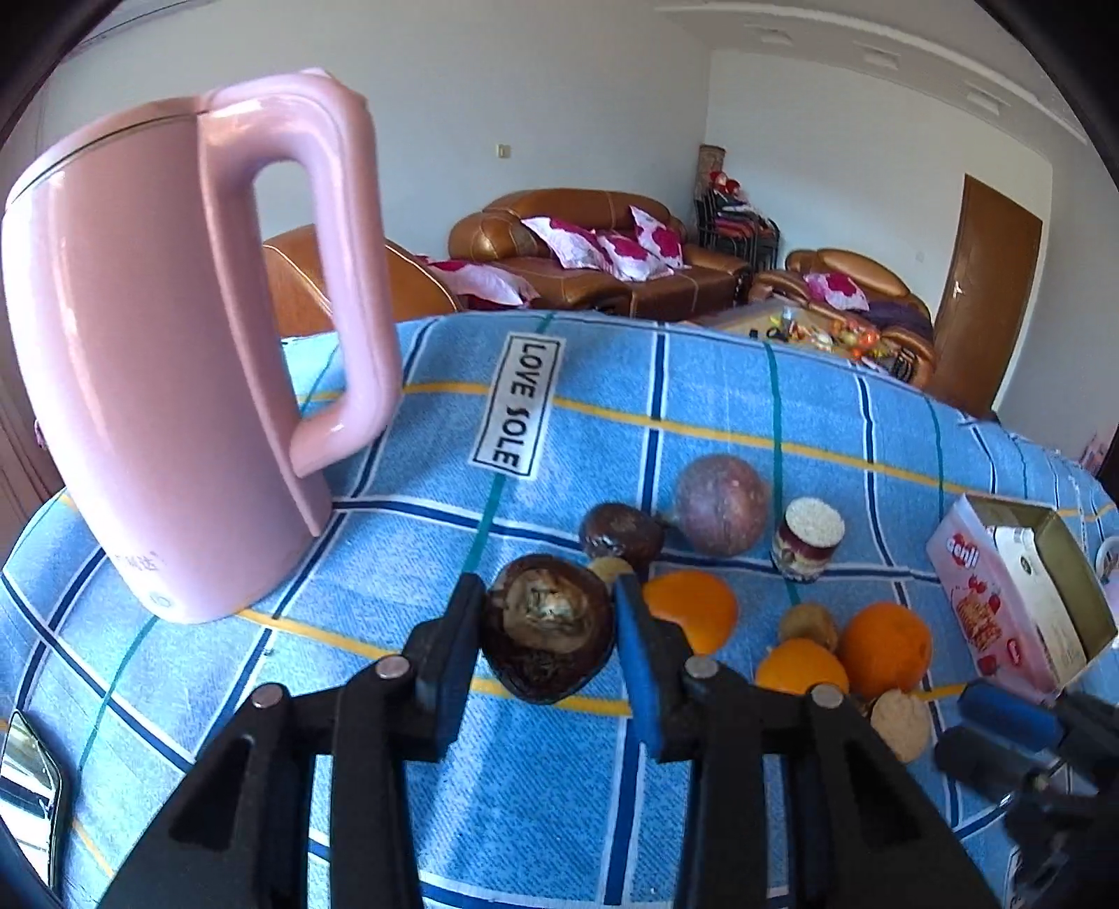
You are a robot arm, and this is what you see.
[request] Suppose you list the objects from nearest to farthest relative to the camera. Is the purple fruit located at (x=720, y=494) listed earlier than the dark brown wrinkled fruit located at (x=550, y=613)?
[reply] No.
[request] Were the tall pink kettle located at (x=188, y=459) and the dark brown wrinkled fruit located at (x=550, y=613) swapped, would the camera then see the tall pink kettle located at (x=188, y=459) to the right or left of the dark brown wrinkled fruit located at (x=550, y=613)?
[reply] Right.
[request] If an editor dragged the two together until they overlapped, respecting occlusion by depth, which of the dark brown wrinkled fruit located at (x=550, y=613) or the purple fruit located at (x=720, y=494) would stay fully visible?
[reply] The dark brown wrinkled fruit.
[request] Which side of the frame, left or right, holds the tall pink kettle located at (x=188, y=459)?
[reply] Left.
[request] Suppose a caption reads 'the dark brown wrinkled fruit located at (x=550, y=613) appears on the right side of the purple fruit located at (x=720, y=494)'. Is the caption correct?
[reply] No.
[request] Suppose the image is a map with north at the top. Is the tall pink kettle located at (x=188, y=459) north of the dark brown wrinkled fruit located at (x=550, y=613)?
[reply] Yes.
